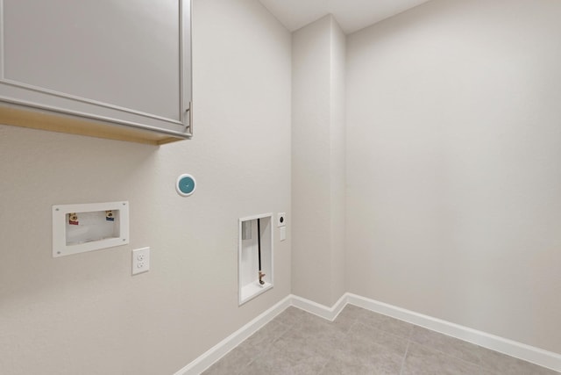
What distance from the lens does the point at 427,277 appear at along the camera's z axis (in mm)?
2018

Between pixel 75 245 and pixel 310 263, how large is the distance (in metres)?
1.78

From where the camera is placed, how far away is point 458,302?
189cm

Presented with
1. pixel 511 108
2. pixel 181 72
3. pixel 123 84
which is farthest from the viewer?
pixel 511 108

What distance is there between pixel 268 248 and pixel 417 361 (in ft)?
4.46

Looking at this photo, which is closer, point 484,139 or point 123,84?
point 123,84

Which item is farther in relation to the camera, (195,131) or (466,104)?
(466,104)

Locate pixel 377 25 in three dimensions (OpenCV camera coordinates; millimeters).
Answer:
(928, -1553, 2230)

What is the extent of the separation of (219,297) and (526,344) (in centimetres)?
221

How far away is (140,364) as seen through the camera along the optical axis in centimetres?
124

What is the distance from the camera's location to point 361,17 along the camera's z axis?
85.0 inches

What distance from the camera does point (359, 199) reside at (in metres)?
2.34

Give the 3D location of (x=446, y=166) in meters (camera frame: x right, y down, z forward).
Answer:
(1.36, -0.17, 1.91)

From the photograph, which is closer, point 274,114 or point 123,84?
point 123,84

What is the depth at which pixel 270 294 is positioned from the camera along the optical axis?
2.11 m

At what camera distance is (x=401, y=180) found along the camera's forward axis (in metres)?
2.12

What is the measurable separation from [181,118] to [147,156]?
383 mm

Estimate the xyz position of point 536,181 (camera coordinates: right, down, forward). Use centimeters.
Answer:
(178, -4, 162)

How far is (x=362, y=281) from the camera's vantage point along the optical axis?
2.34 metres

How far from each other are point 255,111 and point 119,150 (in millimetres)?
1089

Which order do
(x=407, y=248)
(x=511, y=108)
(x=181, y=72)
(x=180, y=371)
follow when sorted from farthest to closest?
(x=407, y=248) → (x=511, y=108) → (x=180, y=371) → (x=181, y=72)

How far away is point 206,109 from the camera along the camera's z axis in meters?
1.55

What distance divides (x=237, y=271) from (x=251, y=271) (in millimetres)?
386
